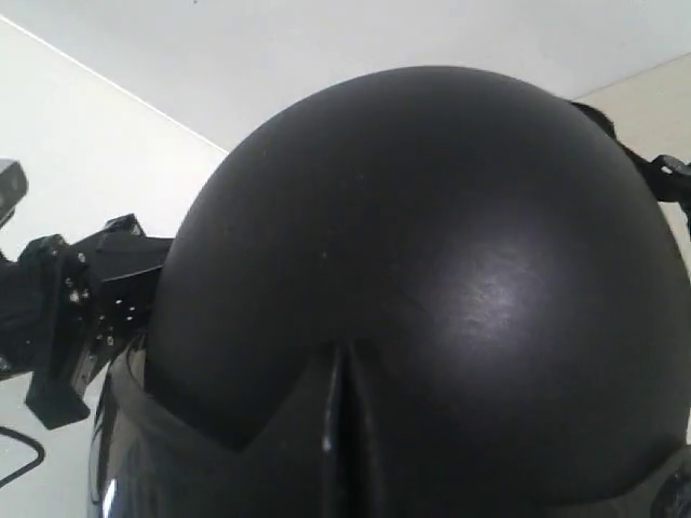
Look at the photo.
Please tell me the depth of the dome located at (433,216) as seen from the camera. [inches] It's about 4.4 in away.
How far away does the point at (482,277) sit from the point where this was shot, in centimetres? The point at (482,277) sits about 10.8 cm away.
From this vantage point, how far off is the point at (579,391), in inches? Looks like 4.3 in.
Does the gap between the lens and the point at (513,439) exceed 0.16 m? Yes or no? No
